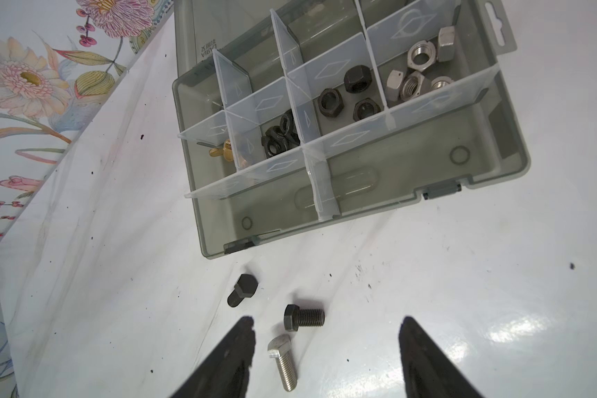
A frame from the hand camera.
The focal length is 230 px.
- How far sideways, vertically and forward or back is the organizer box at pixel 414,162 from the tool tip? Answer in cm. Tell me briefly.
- Approximately 8 cm right, 2 cm up and 15 cm forward.
